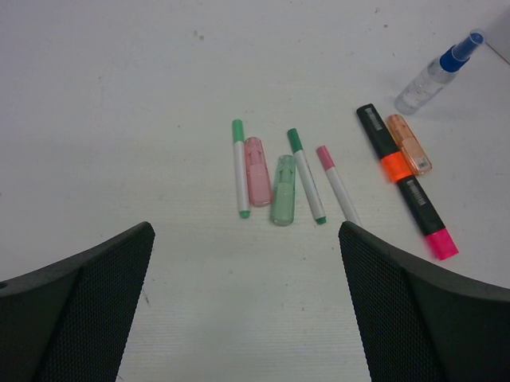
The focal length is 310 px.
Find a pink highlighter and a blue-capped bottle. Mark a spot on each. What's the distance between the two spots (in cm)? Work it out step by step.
Pink highlighter: at (259, 185), depth ≈ 36.6 cm
Blue-capped bottle: at (441, 71), depth ≈ 32.7 cm
Difference in the image plane ≈ 22.9 cm
Depth difference = 36.6 - 32.7 = 3.9 cm
Total distance = √(difference in the image plane² + depth difference²) = √(22.9² + 3.9²) = 23.2 cm
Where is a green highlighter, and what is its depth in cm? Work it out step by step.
Location: (282, 207)
Edge pixels: (281, 225), (286, 155)
Span in the image = √((286 - 281)² + (225 - 155)²) = 70 px
True span ≈ 8.5 cm
Distance = focal length × true span / span in the image = 310 × 8.5 / 70 = 37.6 cm
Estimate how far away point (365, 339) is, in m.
0.118
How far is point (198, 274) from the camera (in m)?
0.352
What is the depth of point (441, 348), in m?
0.070
